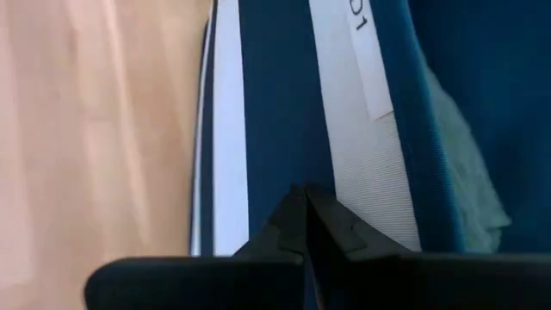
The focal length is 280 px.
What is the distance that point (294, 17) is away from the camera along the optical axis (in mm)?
131

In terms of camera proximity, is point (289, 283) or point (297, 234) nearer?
point (289, 283)

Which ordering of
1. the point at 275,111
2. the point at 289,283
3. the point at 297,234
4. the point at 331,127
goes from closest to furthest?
1. the point at 289,283
2. the point at 297,234
3. the point at 331,127
4. the point at 275,111

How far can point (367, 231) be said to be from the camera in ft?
0.22

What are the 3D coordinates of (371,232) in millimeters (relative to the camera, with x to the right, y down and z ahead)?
(23, 19, 67)

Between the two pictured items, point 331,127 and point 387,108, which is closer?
point 387,108

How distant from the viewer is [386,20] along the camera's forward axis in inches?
3.57

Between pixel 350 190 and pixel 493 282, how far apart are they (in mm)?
64

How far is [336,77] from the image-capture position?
108 millimetres

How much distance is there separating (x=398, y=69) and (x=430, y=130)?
0.074 ft

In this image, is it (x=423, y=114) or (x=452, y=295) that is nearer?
(x=452, y=295)

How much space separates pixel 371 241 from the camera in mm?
63

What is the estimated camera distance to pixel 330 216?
0.250 ft

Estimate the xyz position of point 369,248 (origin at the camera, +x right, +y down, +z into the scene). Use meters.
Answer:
(0.020, 0.020, 0.060)

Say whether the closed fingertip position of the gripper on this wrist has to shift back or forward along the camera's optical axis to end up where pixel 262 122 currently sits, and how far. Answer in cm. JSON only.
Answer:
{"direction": "forward", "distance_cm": 3.9}

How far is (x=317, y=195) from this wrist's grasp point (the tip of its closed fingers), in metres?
0.02

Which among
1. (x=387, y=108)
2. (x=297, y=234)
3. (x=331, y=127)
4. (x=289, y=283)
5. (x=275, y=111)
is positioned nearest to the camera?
(x=289, y=283)

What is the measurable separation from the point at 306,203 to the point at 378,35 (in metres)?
0.06

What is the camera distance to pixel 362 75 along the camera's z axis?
3.85 inches

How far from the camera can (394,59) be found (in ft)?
0.29

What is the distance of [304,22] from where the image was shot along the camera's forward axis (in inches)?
4.93

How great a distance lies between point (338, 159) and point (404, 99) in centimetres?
3.2

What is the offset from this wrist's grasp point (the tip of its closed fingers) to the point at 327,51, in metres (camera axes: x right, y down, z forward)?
(0.010, -0.061, 0.004)

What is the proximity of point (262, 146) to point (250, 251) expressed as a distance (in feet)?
0.30

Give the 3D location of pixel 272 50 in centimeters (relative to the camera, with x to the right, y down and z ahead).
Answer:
(-0.2, -5.5, 14.4)

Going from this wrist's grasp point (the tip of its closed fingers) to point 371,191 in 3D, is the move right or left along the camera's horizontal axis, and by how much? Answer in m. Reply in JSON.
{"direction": "right", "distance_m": 0.021}
